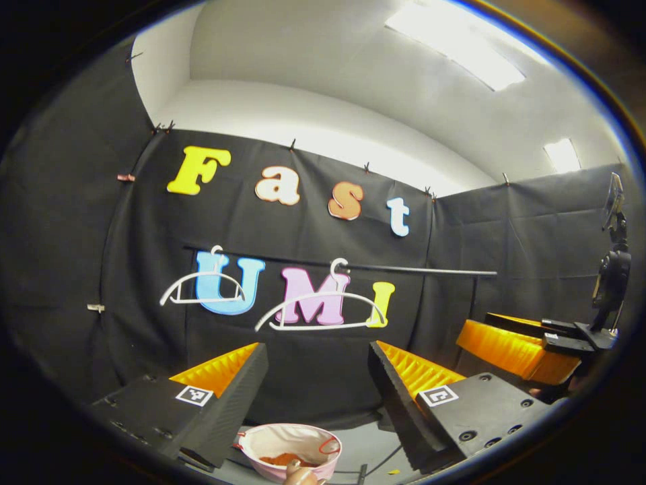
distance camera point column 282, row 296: 96.1 centimetres.
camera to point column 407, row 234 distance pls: 121.1 centimetres.
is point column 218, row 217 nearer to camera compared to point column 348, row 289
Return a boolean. True
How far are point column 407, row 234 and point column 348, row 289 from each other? 51.2 centimetres.
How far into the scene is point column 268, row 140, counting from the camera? 113.1 centimetres.
